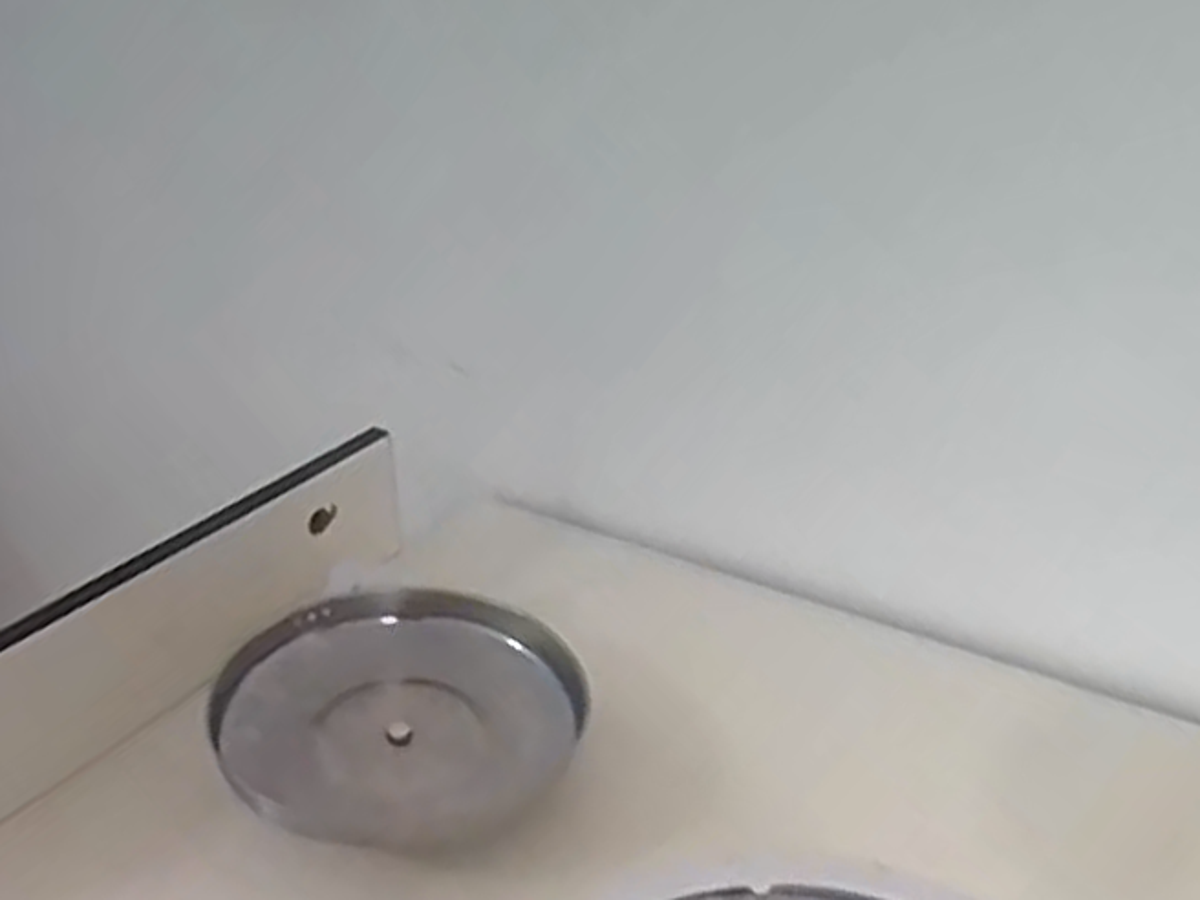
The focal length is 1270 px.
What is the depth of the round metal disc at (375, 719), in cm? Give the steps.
Endpoints: (208, 714), (588, 714)
True size: about 20.5 cm
Apparent size = 588 - 208 = 380 px
Depth = focal length * true size / apparent size = 1270 * 20.5 / 380 = 68.5 cm
